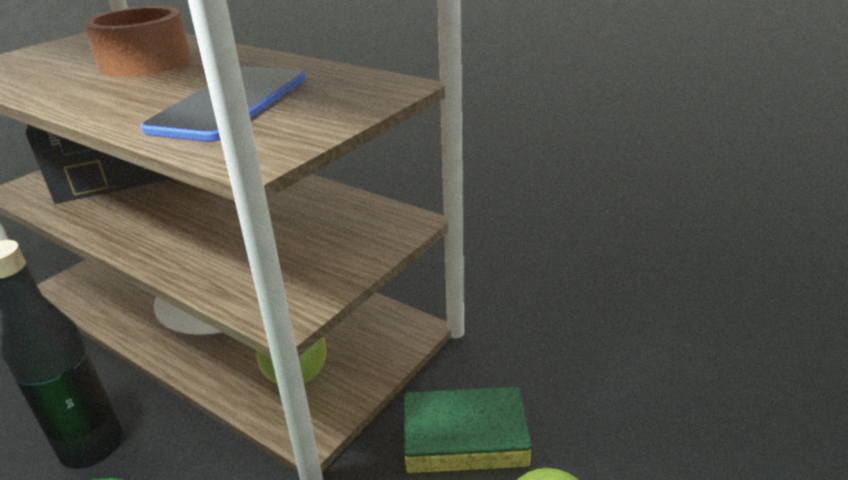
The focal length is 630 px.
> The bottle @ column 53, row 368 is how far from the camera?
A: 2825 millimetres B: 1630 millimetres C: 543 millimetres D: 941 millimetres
C: 543 millimetres
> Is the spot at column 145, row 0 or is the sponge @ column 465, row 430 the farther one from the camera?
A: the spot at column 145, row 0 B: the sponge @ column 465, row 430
A: the spot at column 145, row 0
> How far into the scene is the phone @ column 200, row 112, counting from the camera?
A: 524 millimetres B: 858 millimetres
A: 524 millimetres
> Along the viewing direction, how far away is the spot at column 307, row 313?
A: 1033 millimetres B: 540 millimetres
B: 540 millimetres
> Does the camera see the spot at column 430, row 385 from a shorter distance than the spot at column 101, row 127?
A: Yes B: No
B: No
